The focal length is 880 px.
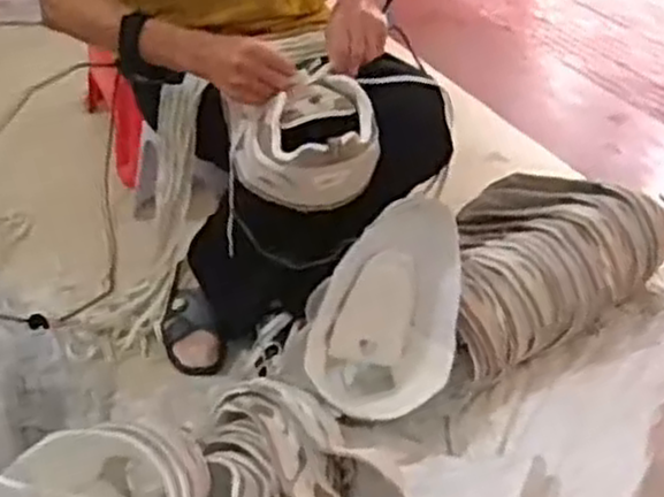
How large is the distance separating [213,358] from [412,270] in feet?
1.173

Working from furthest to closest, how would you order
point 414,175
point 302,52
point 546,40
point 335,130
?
point 546,40
point 302,52
point 414,175
point 335,130

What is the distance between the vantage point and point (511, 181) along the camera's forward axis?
4.175ft

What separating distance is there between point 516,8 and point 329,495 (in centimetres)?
203.2

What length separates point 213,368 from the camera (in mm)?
1250

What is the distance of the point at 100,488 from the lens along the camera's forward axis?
899 mm

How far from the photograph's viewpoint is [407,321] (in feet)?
3.513

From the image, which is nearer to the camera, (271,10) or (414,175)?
(414,175)

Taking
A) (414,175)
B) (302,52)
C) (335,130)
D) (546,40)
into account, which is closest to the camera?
(335,130)

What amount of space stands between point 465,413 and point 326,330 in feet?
0.723

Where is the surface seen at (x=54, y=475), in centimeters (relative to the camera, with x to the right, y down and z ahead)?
(-26.7, 21.9, 86.9)

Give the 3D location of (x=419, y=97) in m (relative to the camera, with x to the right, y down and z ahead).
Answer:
(0.107, -0.185, 1.070)

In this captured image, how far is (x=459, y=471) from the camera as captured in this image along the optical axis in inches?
40.28

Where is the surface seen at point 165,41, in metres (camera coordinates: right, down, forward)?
(-0.194, -0.241, 1.032)

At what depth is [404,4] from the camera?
8.339ft

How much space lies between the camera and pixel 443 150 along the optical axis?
1.102 meters

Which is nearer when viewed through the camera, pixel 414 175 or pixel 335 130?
pixel 335 130

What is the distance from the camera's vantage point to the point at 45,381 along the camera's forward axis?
1.155m

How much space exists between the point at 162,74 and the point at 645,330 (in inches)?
27.75

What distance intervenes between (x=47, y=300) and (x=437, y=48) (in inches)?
61.48

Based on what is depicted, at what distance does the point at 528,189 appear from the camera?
1229mm

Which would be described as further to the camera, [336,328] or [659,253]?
[659,253]

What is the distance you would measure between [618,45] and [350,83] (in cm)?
173.2
